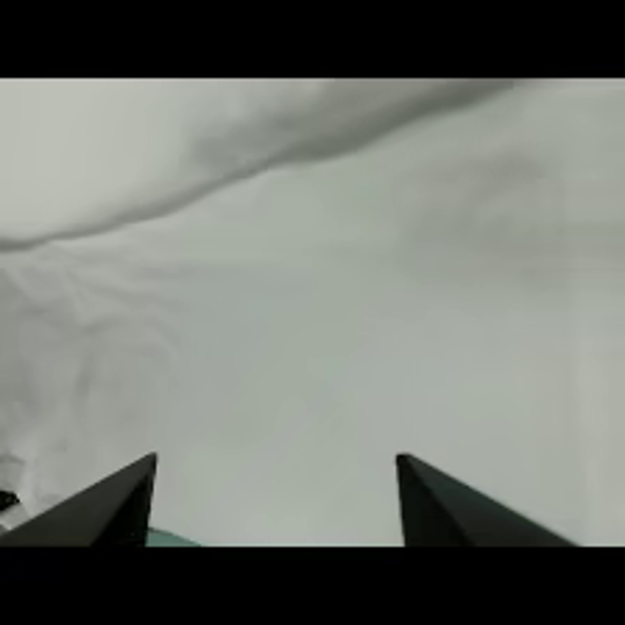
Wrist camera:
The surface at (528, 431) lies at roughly 0.234 metres from the camera.
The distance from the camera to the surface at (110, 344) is 0.434 metres.
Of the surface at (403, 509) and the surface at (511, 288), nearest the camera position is the surface at (403, 509).
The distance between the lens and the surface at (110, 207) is 0.388 metres.
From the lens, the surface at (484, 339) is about 0.238 metres away.
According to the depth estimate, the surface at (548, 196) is 0.208 metres from the camera.
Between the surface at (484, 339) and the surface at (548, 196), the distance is 0.056 metres.
